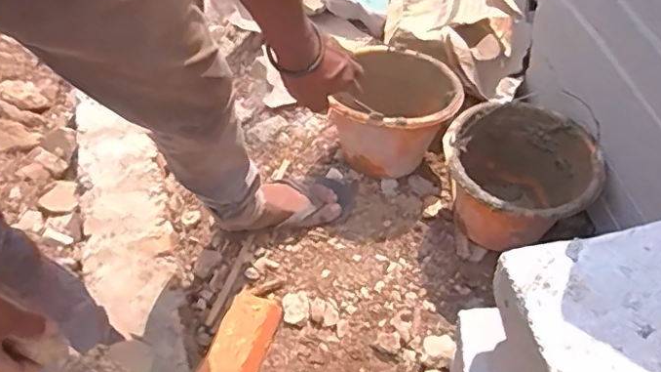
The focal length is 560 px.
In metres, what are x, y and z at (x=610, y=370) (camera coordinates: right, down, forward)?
(0.205, 0.135, 0.410)

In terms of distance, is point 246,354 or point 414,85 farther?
point 414,85

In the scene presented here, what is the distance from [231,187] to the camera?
35.28 inches

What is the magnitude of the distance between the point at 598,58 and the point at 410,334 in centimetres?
50.8

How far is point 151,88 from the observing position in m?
0.606

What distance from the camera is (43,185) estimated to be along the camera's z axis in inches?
44.24

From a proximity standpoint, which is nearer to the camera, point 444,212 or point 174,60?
point 174,60

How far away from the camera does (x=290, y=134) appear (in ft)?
3.903

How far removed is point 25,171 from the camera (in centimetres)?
113.8

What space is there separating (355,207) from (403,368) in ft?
1.005

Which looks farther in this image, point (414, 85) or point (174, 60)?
point (414, 85)

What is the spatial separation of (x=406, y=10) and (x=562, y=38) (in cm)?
38.6

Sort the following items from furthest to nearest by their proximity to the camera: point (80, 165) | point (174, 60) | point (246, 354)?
point (80, 165) > point (246, 354) > point (174, 60)

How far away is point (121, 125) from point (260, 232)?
0.397 m

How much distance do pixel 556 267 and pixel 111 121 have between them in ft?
3.245

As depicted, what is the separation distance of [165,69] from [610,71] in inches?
24.79

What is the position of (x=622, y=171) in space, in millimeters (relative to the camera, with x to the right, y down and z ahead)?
(428, -21, 818)

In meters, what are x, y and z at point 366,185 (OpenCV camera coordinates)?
(0.067, -0.002, 1.054)

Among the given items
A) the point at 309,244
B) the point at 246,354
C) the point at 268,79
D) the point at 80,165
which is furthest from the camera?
the point at 268,79

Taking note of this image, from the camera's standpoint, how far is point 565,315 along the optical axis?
438 mm

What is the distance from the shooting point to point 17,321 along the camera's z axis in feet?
1.531

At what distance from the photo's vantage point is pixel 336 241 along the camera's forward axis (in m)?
0.994

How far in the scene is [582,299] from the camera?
1.451 feet
